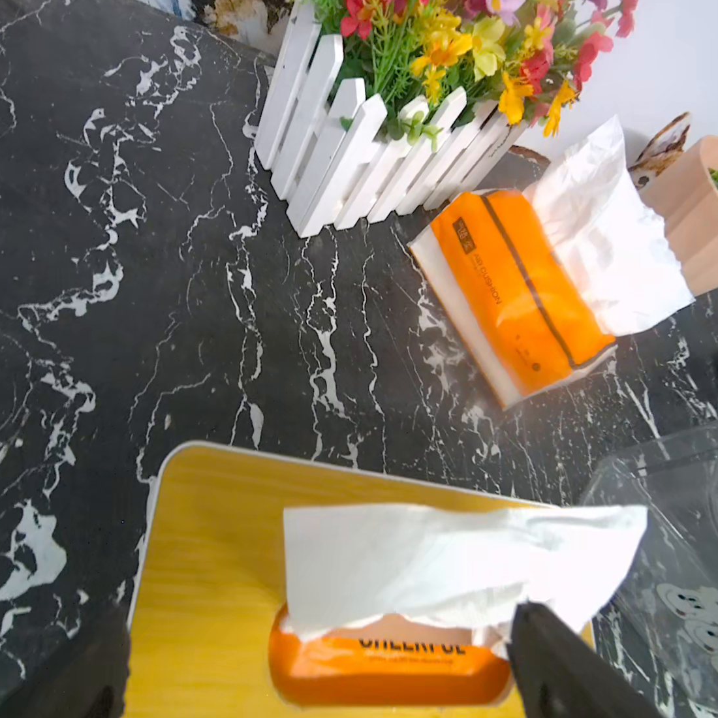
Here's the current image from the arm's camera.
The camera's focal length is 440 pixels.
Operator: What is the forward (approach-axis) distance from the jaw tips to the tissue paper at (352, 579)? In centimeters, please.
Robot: 3.0 cm
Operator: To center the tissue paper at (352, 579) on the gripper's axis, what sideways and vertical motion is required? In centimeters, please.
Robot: Right: 0.7 cm and down: 2.2 cm
